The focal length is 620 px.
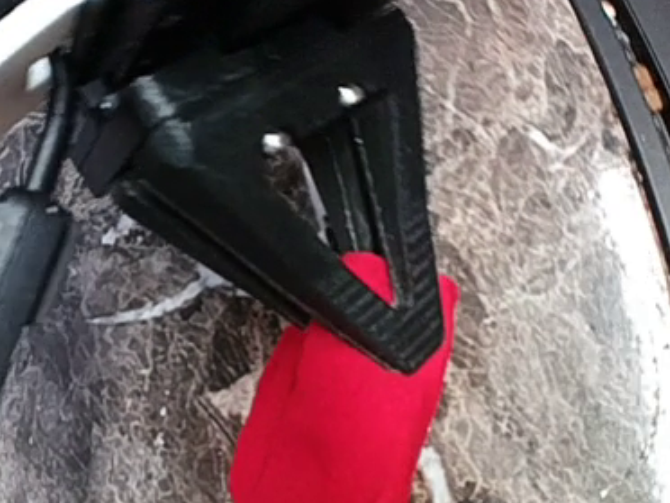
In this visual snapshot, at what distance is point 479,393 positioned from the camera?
0.156m

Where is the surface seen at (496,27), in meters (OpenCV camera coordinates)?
(0.057, -0.075, 0.200)

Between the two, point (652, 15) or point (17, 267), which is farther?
point (652, 15)

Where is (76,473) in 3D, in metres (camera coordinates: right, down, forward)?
(-0.080, 0.072, 0.176)

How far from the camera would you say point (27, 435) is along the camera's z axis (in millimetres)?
187

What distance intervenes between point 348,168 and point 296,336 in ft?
0.139

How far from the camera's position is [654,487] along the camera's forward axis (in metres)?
0.134

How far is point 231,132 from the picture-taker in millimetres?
107

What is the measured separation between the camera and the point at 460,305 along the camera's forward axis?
0.550 feet

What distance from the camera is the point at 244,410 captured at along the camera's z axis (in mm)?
172

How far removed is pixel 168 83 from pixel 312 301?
0.054 meters

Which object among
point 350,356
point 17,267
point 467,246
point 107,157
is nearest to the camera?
point 17,267

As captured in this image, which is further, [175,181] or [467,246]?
[467,246]

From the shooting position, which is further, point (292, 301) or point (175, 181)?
point (292, 301)

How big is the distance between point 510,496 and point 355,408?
0.050 m

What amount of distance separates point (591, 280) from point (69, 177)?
0.625 feet

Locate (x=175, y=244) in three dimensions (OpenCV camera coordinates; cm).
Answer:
(-3.6, -0.2, 13.8)

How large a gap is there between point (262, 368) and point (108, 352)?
5.5 cm

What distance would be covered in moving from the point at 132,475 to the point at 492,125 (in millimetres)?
153

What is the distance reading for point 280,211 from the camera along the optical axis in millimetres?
117

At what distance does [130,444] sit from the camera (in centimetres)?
17.6

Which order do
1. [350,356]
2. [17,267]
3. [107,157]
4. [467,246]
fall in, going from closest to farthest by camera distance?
1. [17,267]
2. [107,157]
3. [350,356]
4. [467,246]

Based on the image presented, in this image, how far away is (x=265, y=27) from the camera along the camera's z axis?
0.108 metres
